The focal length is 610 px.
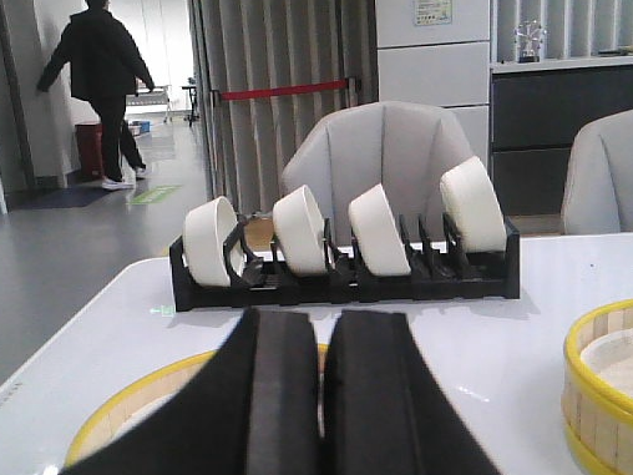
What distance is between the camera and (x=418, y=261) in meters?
0.777

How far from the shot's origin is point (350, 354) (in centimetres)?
10.0

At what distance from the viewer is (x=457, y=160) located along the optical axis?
1.437m

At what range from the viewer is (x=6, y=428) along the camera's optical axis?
51.9 cm

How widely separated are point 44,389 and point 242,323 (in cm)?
54.1

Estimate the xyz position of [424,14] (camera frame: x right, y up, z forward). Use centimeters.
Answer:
(55.7, 115.2, 312.4)

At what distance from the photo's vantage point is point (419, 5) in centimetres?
311.5

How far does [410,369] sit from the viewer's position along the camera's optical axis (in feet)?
0.317

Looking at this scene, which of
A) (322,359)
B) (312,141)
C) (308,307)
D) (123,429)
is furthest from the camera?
(312,141)

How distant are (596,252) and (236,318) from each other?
1.625ft

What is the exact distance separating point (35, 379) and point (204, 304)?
20.0 cm

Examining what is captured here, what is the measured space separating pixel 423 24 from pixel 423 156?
1.885 m

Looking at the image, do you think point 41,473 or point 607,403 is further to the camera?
point 41,473

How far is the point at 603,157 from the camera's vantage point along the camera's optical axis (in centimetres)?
104.7

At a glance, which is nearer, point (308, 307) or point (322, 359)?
point (322, 359)

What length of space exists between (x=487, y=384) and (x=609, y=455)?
14.5 cm

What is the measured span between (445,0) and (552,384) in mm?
2923

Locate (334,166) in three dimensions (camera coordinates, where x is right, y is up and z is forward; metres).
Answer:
(0.047, 0.184, 1.569)

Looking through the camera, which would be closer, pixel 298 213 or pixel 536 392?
pixel 536 392

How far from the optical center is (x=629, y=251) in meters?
0.830

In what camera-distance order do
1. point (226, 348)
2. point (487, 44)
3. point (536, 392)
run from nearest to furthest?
point (226, 348) < point (536, 392) < point (487, 44)

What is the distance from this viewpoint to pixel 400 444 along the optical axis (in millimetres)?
79

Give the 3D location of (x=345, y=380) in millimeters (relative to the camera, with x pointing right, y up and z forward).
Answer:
(4, -21, 93)
